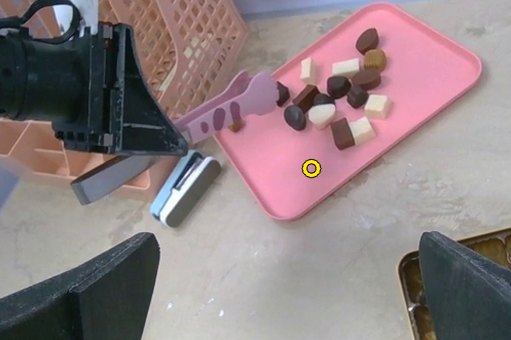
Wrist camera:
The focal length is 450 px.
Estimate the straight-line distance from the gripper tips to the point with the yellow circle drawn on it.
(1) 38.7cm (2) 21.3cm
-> (1)
